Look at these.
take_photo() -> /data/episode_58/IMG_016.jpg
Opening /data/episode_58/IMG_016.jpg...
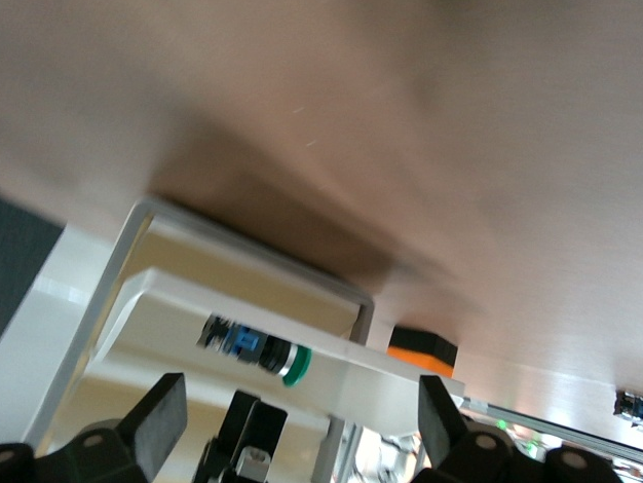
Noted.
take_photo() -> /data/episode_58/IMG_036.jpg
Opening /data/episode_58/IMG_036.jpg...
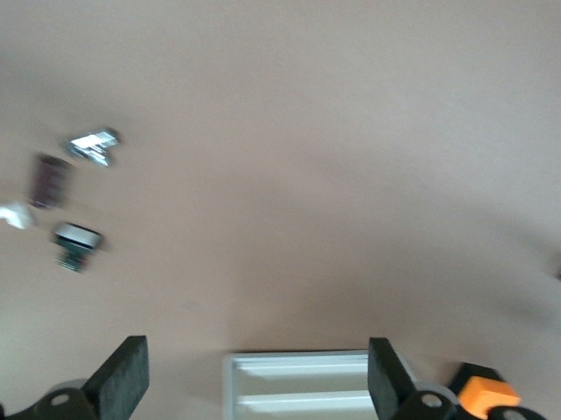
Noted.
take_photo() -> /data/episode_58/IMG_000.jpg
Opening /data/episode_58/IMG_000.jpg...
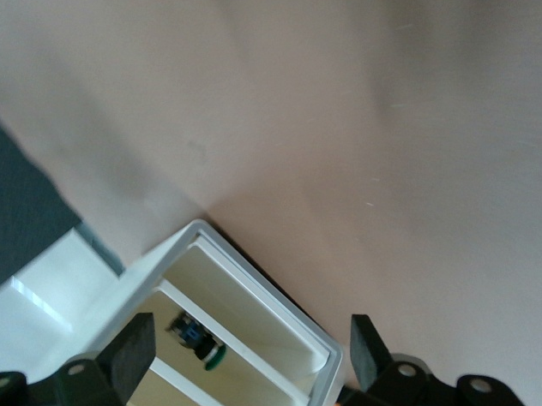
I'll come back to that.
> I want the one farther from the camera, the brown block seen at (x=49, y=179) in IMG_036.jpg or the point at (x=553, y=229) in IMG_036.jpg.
point at (x=553, y=229) in IMG_036.jpg
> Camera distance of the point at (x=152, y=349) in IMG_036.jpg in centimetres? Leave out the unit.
58.4
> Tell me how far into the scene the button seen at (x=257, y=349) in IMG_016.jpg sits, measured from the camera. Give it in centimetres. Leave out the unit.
28.7
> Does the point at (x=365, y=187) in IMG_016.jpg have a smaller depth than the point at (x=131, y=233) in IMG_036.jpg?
yes
